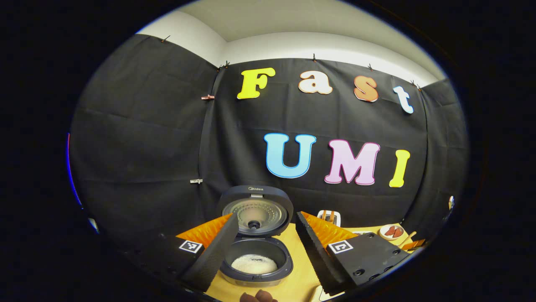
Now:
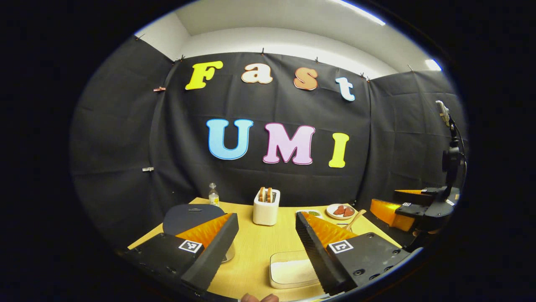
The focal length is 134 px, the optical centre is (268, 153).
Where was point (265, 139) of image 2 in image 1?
[329, 158]
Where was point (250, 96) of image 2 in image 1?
[311, 108]
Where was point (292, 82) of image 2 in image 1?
[353, 92]
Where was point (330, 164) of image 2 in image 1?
[390, 184]
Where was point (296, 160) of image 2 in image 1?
[359, 180]
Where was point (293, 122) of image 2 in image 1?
[358, 138]
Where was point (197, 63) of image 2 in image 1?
[246, 70]
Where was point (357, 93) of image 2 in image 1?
[414, 104]
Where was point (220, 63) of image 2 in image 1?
[272, 70]
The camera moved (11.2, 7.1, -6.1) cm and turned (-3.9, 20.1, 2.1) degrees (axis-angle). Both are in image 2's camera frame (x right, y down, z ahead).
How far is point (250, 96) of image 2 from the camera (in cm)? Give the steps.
In image 1: (311, 108)
Lens distortion: too large to triangulate
Depth by eye ≈ 88.0 cm
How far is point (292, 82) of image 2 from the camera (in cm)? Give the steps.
In image 1: (353, 92)
Lens distortion: too large to triangulate
Depth by eye ≈ 87.4 cm
